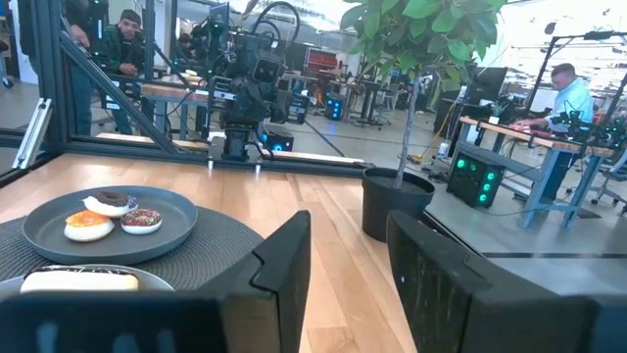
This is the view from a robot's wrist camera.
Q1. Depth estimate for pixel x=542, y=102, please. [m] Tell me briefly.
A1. From the viewpoint of this photo, pixel x=542, y=102 is 3.378 metres away.

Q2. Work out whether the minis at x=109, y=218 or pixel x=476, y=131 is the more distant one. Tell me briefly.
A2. From the camera's viewpoint, the farther of the minis at x=109, y=218 and pixel x=476, y=131 is pixel x=476, y=131.

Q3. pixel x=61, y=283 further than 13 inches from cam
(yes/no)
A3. No.

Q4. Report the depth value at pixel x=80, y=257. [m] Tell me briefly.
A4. Pixel x=80, y=257 lies at roughly 0.330 metres from the camera.

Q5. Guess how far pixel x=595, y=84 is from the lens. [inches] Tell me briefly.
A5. The distance between the lens and pixel x=595, y=84 is 126.7 inches.

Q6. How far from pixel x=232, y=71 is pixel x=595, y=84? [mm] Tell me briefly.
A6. Measured point to point, pixel x=595, y=84 and pixel x=232, y=71 are 4072 millimetres apart.

